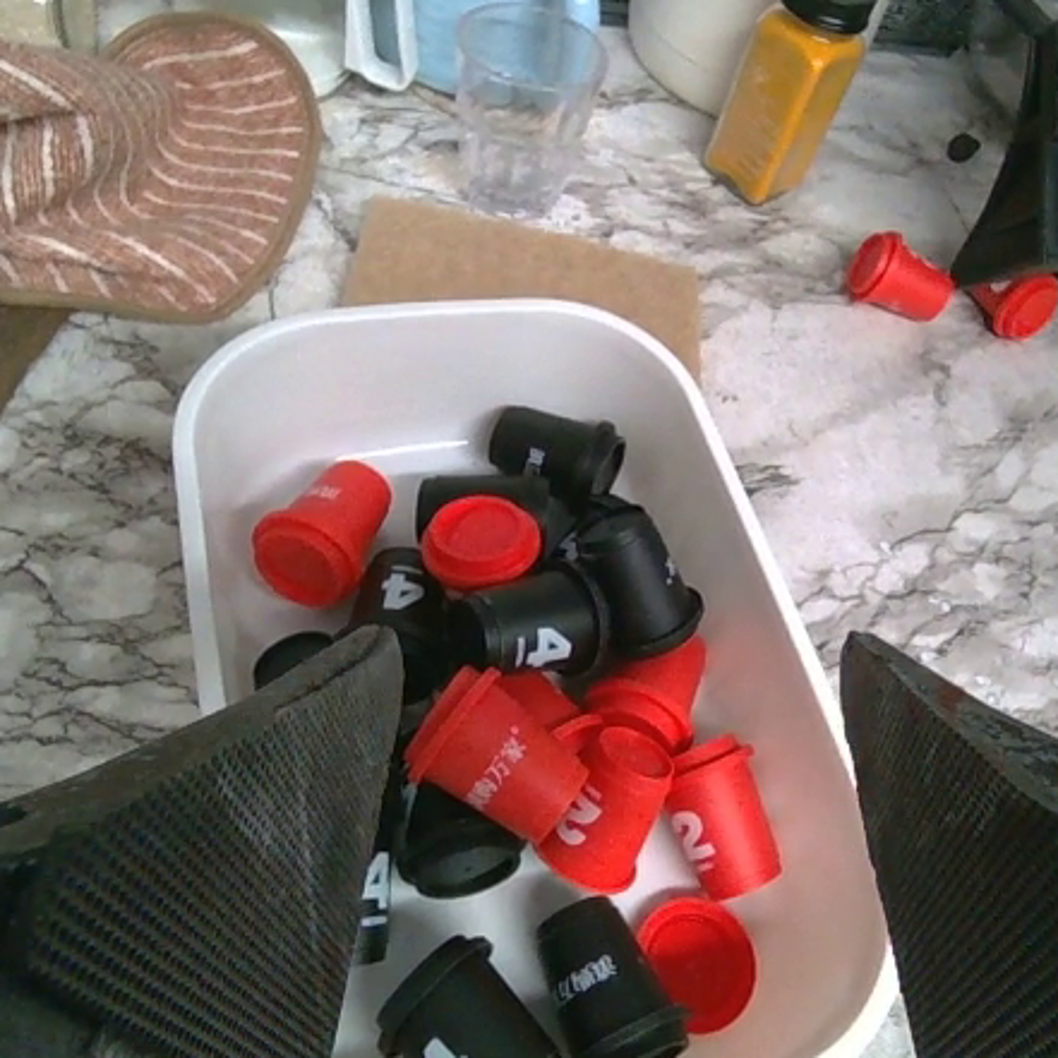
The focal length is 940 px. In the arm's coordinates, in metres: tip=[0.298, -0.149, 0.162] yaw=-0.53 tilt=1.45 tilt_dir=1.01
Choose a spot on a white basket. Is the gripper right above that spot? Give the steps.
White basket: at (397, 387)
Where the gripper would land: (486, 849)
Error right in the image ≈ -0.043 m
Error up in the image ≈ 0.152 m
Image right, in the arm's axes = (cos(yaw), sin(yaw)) = (cos(-0.53), sin(-0.53)) = (0.863, -0.506)
Image up, in the arm's axes = (-sin(yaw), cos(yaw)) = (0.506, 0.863)
Move = error right * image right + error up * image up = -0.043 * (0.863, -0.506) + 0.152 * (0.506, 0.863) = (0.040, 0.153) m
New position = tip + move = (0.298, -0.149) + (0.040, 0.153) = (0.338, 0.004) m
Distance to move = sqrt(0.040^2 + 0.153^2) = 0.158 m
Lined up (within 0.02 m)? 0.158 >= 0.02, so no
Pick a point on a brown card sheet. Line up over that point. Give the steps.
Brown card sheet: at (423, 250)
Where the gripper would land: (486, 849)
Error right in the image ≈ -0.043 m
Error up in the image ≈ 0.248 m
Image right, in the arm's axes = (cos(yaw), sin(yaw)) = (cos(-0.53), sin(-0.53)) = (0.863, -0.506)
Image up, in the arm's axes = (-sin(yaw), cos(yaw)) = (0.506, 0.863)
Move = error right * image right + error up * image up = -0.043 * (0.863, -0.506) + 0.248 * (0.506, 0.863) = (0.088, 0.236) m
New position = tip + move = (0.298, -0.149) + (0.088, 0.236) = (0.386, 0.087) m
Distance to move = sqrt(0.088^2 + 0.236^2) = 0.252 m
Already lined up (within 0.02 m)? 0.252 >= 0.02, so no
